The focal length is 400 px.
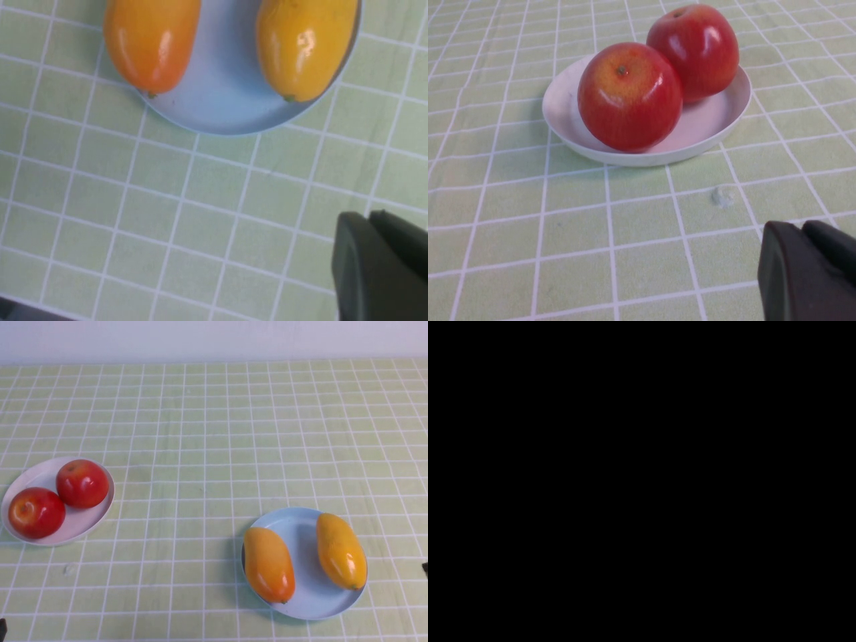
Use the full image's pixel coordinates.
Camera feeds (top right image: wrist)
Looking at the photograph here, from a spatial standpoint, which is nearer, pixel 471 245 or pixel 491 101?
pixel 471 245

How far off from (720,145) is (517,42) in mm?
319

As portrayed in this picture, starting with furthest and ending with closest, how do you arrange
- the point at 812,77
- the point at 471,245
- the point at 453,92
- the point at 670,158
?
the point at 453,92 > the point at 812,77 > the point at 670,158 > the point at 471,245

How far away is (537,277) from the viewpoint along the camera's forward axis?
25.6 cm

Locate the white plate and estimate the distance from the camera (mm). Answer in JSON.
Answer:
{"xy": [695, 134], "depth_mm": 339}

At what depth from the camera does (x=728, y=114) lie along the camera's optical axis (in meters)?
0.351

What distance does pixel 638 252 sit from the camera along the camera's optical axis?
10.31 inches

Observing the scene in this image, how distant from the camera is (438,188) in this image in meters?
0.326

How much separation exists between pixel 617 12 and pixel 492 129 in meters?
0.273

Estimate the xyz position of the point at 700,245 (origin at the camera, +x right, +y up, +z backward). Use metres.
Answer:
(0.039, -0.051, -0.261)

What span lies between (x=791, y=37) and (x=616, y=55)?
0.842 feet

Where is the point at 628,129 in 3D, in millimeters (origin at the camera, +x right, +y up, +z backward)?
(-7, 26, -285)

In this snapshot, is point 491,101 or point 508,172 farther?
point 491,101

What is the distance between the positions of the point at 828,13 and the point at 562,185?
385 mm

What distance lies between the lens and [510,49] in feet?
1.639

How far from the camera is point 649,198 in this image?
29.5 cm

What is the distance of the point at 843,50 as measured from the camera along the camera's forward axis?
16.43 inches

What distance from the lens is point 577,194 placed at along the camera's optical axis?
305 millimetres
